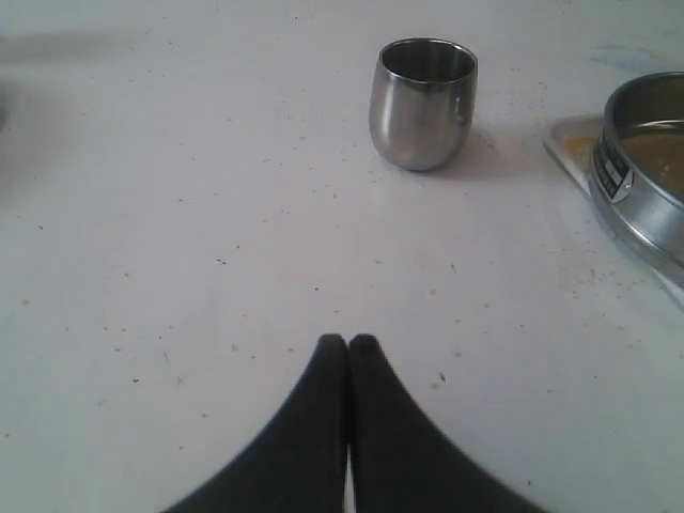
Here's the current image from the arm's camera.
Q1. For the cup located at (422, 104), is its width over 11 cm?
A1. no

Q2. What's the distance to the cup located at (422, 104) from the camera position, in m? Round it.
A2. 0.36 m

